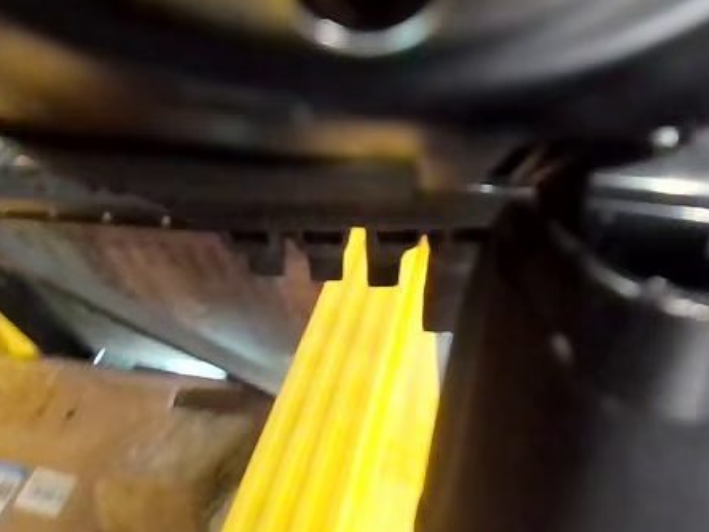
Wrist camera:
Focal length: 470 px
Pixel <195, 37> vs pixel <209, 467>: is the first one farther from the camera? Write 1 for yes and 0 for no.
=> 0
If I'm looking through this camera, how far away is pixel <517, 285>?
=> Approximately 52 mm.
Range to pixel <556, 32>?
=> Approximately 43 mm.
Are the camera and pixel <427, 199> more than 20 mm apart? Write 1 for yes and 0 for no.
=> 1
